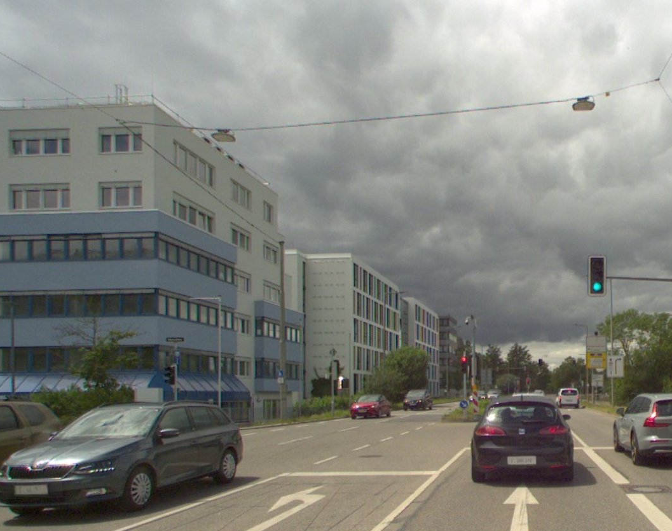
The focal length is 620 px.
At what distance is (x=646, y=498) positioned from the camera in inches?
286

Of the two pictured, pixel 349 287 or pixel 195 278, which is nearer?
pixel 195 278

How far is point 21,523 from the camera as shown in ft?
28.7

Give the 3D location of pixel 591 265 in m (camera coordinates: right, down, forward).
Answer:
(8.57, -0.21, 19.96)

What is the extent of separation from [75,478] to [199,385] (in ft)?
127

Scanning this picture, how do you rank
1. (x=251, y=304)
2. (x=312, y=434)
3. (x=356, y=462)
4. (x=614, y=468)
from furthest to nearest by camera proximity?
(x=251, y=304)
(x=312, y=434)
(x=356, y=462)
(x=614, y=468)

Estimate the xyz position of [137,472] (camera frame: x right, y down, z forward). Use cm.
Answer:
(-262, 283, 923)

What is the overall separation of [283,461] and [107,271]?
3457cm

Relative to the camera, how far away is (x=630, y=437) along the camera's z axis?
38.1 feet

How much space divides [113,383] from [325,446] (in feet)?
70.1

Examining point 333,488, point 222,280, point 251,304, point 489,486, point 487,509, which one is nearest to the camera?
point 487,509

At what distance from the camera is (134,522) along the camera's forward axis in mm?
8105

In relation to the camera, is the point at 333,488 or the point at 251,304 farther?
the point at 251,304

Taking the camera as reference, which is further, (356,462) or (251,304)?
(251,304)

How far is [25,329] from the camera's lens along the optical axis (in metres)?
47.8

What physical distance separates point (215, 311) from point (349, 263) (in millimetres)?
32317

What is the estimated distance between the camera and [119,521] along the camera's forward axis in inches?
329

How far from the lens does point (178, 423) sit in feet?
40.6

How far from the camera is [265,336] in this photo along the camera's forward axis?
195 ft

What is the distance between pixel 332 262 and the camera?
83.1 m

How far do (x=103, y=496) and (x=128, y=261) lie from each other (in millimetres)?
38556

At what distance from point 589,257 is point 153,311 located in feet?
106

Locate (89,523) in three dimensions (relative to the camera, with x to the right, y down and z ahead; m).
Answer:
(-2.91, 3.16, 8.31)
